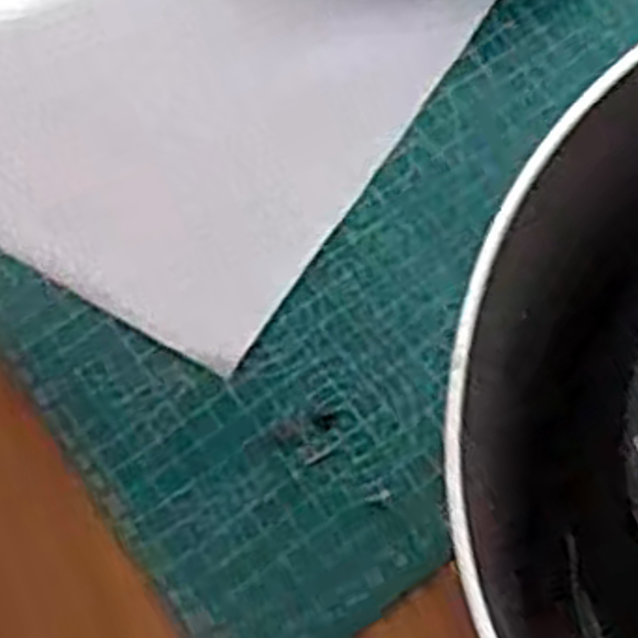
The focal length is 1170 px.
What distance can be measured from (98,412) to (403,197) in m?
0.14

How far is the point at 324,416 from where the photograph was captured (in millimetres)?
418

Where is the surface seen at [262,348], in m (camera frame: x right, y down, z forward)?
(-0.020, 0.011, 0.429)

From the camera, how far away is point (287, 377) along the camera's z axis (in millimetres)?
425

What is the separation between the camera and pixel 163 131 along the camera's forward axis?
532 millimetres

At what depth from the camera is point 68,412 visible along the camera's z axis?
42.5 centimetres

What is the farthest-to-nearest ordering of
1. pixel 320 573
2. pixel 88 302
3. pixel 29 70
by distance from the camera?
pixel 29 70 → pixel 88 302 → pixel 320 573

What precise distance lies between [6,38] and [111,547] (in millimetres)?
227

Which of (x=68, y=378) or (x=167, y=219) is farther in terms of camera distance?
(x=167, y=219)

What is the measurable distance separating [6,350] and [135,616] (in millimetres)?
110

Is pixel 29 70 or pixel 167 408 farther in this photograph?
pixel 29 70

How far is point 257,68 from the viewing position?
1.709ft

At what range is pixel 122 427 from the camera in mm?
421

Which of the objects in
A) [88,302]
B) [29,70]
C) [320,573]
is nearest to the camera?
[320,573]

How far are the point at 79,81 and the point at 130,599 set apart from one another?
0.767 feet

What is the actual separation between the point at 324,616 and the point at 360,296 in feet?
0.38

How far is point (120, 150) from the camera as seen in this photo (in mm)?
534

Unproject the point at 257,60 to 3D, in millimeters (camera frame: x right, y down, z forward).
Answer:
(-27, -115, 519)

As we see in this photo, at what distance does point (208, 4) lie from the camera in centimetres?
50.1

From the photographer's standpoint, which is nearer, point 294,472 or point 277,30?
point 294,472

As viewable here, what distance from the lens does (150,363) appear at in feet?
1.42

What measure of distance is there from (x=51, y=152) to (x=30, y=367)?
134 millimetres

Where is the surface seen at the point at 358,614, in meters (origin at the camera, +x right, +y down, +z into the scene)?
(0.013, 0.096, 0.386)
